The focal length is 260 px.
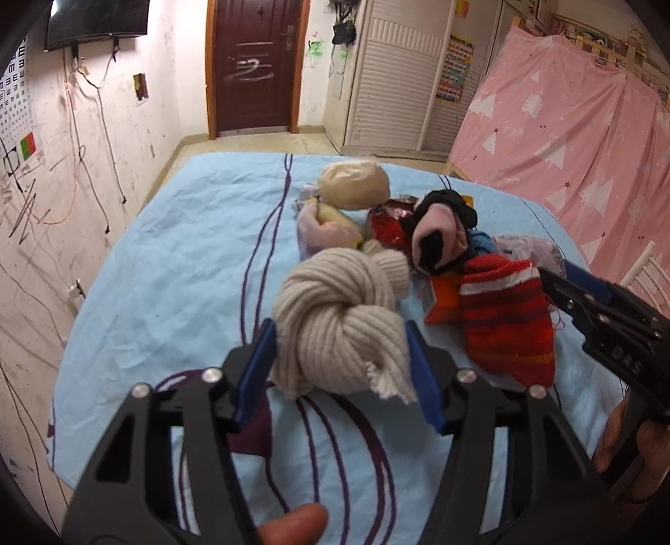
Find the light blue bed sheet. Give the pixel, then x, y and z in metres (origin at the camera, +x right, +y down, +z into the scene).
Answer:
(168, 273), at (-0.123, 0.006, 0.157)

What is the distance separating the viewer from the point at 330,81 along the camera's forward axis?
1935 millimetres

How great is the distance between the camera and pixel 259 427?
0.105 meters

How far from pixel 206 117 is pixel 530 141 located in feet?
8.630

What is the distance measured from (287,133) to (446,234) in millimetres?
2581

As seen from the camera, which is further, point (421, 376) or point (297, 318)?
point (297, 318)

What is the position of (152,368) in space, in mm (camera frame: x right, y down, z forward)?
(-108, 59, 111)

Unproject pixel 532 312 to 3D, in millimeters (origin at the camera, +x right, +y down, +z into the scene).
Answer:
(97, 24, 102)

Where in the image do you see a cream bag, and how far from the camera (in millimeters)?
(356,185), 168 millimeters

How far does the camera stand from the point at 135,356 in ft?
0.368

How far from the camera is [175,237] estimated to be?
0.183 m

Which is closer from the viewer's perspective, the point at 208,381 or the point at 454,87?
the point at 208,381

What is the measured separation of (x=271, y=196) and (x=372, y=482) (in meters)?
0.240

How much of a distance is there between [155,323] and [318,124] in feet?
8.741

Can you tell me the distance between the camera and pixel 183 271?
0.528 ft

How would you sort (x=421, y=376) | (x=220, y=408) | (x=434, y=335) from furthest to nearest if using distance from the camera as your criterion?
1. (x=434, y=335)
2. (x=421, y=376)
3. (x=220, y=408)

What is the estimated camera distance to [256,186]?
0.246 metres

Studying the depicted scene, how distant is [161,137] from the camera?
1.463m

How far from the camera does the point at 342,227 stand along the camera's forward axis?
0.156 meters
